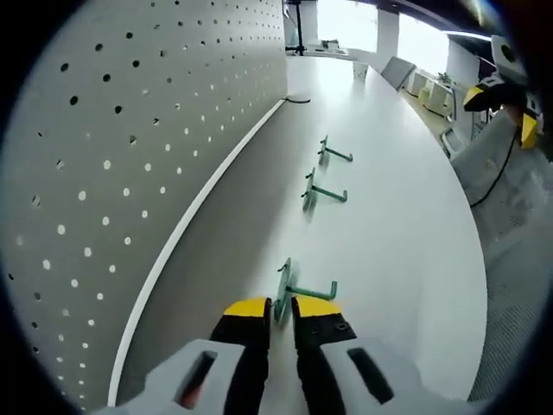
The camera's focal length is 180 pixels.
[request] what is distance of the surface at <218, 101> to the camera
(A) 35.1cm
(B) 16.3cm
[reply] B
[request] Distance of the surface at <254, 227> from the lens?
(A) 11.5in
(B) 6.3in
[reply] B
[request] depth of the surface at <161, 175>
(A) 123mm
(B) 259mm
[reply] A
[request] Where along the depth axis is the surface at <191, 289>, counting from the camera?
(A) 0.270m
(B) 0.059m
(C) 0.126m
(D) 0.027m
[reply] C
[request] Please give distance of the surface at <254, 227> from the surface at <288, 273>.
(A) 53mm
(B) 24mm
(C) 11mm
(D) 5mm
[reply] A
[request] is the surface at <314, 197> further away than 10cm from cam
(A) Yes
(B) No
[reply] A
